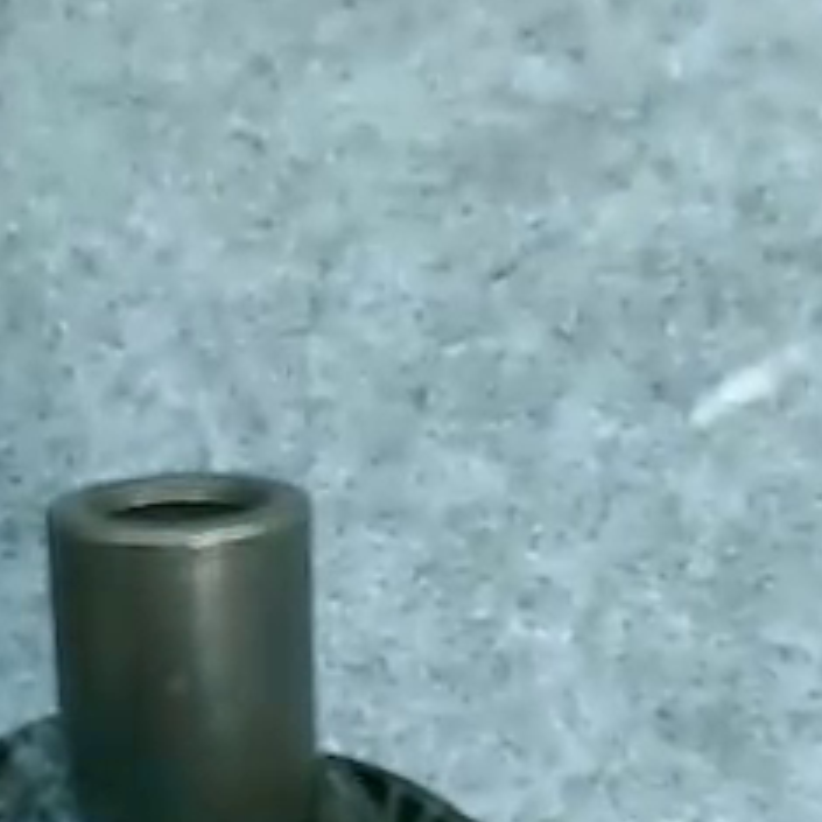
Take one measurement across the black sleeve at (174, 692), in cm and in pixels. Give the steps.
Physical span: about 1.7 cm
Endpoints: (59, 699), (314, 685)
Apparent span = sqrt((314 - 59)^2 + (699 - 685)^2) = 255 px
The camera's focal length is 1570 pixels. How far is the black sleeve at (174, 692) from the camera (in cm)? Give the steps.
Distance = focal length * physical span / apparent span = 1570 * 1.7 / 255 = 10.5 cm
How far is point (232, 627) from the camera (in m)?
0.101
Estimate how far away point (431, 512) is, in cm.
15.8
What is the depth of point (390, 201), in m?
0.163
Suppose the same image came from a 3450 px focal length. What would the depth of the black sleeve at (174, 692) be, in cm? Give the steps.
Distance = focal length * physical span / apparent span = 3450 * 1.7 / 255 = 23.0 cm
